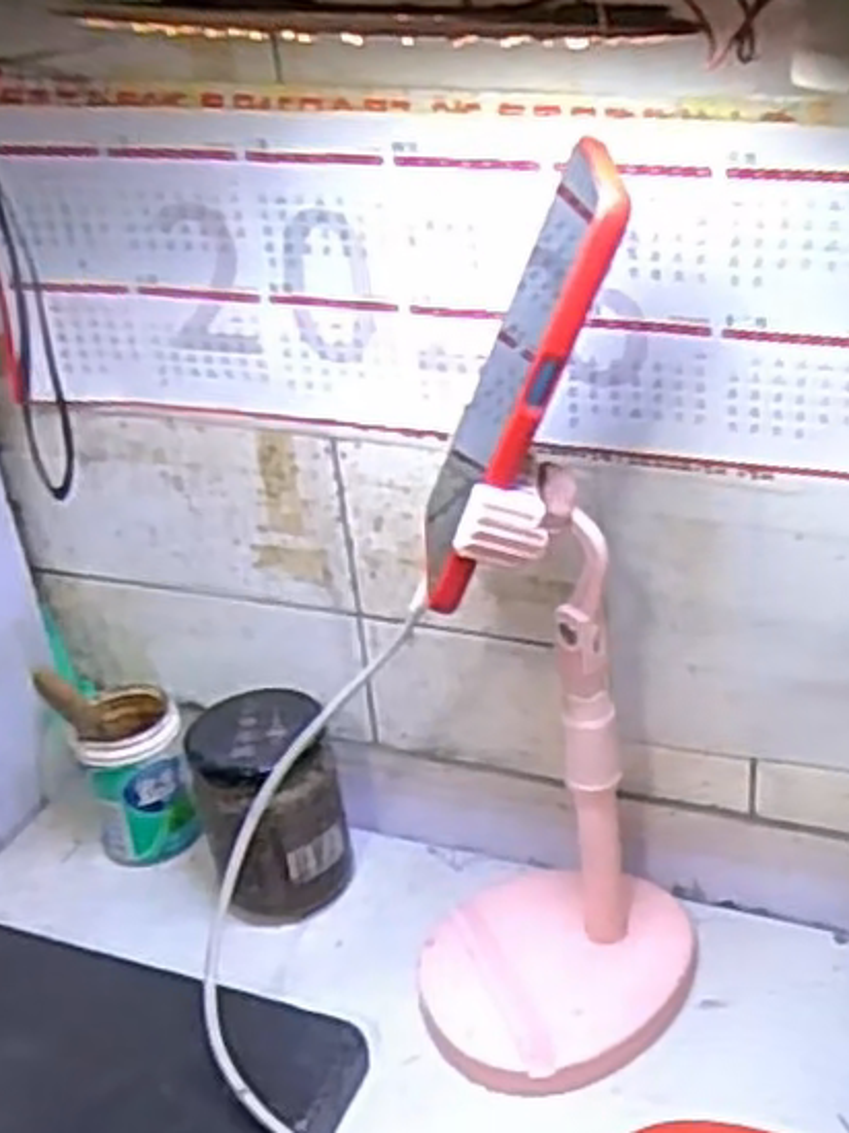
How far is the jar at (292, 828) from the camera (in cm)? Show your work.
Endpoints: (245, 691), (297, 922)
Physical span ≈ 11.6 cm
Apparent span = √((297 - 245)² + (922 - 691)²) = 237 px
Focal length ≈ 1290 px
Distance = focal length · physical span / apparent span = 1290 · 11.6 / 237 = 63.1 cm
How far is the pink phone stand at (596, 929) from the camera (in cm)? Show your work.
Endpoints: (596, 523), (462, 1073)
Physical span ≈ 23.2 cm
Apparent span = √((596 - 462)² + (1073 - 523)²) = 566 px
Distance = focal length · physical span / apparent span = 1290 · 23.2 / 566 = 52.9 cm
